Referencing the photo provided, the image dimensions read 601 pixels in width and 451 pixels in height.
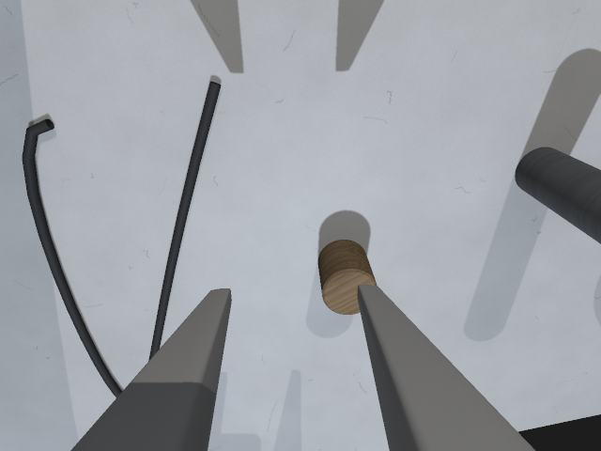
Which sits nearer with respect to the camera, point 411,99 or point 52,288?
point 411,99

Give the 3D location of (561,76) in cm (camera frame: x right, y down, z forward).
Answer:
(11.7, -6.7, 18.1)

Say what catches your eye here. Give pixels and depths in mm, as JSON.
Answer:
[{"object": "cylinder", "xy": [344, 275], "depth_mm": 187}]

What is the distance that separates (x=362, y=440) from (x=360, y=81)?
0.24 m

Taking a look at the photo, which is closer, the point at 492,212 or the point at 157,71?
the point at 157,71

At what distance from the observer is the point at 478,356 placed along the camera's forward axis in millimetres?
255

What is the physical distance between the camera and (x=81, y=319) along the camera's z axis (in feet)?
0.75

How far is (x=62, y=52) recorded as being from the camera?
170 millimetres

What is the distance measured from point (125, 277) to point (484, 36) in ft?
0.70

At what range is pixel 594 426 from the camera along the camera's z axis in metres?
0.57

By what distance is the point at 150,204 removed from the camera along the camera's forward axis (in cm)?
20.2

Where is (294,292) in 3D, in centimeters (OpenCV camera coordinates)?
(-0.3, 3.8, 22.8)

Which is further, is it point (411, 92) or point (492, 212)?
point (492, 212)

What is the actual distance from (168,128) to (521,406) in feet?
0.94

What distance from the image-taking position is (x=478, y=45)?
17.4 centimetres

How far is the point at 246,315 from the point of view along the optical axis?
0.23 metres

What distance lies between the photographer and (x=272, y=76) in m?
0.18

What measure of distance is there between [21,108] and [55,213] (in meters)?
0.05
